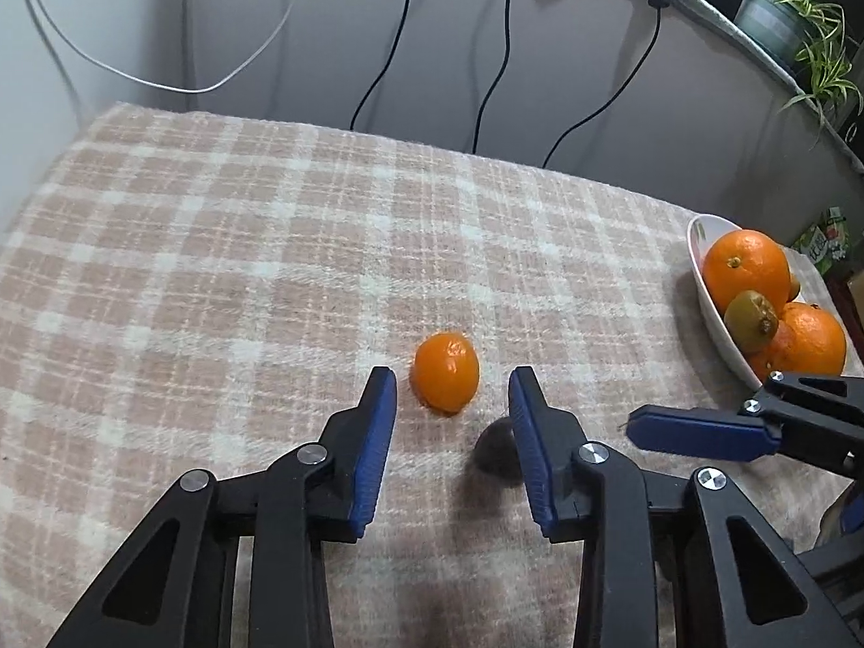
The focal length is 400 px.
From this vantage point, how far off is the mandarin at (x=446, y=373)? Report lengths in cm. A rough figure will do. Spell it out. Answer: fourteen centimetres
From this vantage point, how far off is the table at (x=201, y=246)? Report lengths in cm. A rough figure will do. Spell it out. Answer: fifteen centimetres
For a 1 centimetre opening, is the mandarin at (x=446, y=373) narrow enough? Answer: no
